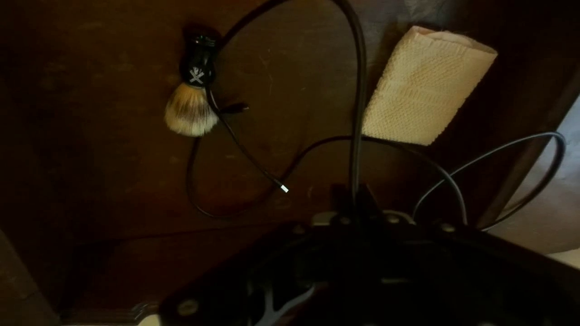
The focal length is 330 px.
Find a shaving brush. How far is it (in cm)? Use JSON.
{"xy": [190, 116], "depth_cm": 35.9}
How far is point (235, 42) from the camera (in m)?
0.337
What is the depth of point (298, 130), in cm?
42.0
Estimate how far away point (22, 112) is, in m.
0.336
